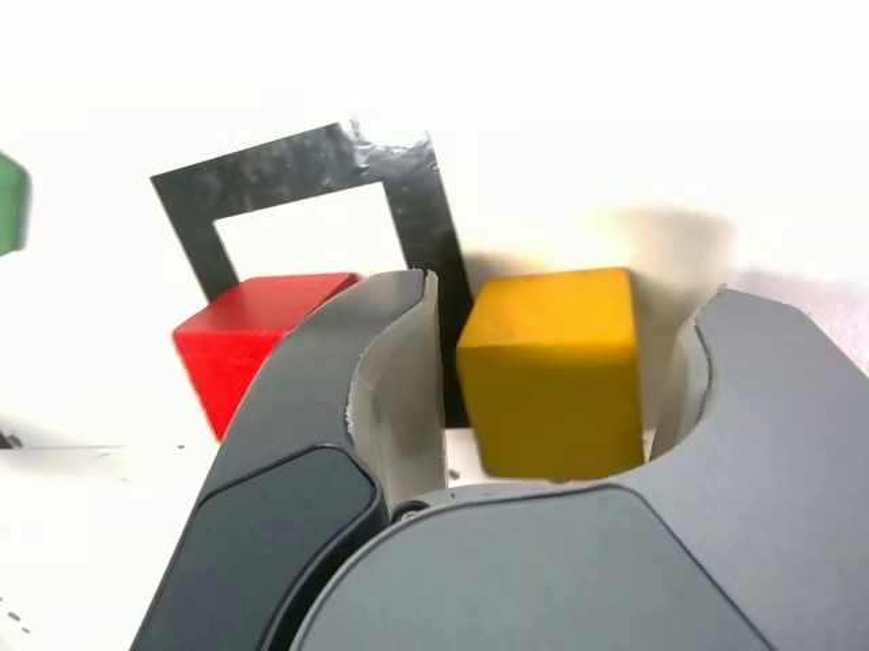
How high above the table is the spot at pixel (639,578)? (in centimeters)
10.5 cm.
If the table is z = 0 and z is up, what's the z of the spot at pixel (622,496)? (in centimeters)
9.6 cm.
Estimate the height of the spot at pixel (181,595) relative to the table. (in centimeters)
11.5 cm.
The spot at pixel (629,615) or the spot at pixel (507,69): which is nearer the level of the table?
The spot at pixel (507,69).
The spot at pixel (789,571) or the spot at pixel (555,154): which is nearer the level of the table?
The spot at pixel (555,154).
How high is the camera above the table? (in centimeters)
14.3 cm.
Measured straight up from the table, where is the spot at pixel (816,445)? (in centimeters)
8.3 cm.
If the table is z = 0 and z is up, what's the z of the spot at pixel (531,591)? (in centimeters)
10.9 cm.
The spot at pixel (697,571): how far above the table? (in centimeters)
10.3 cm.
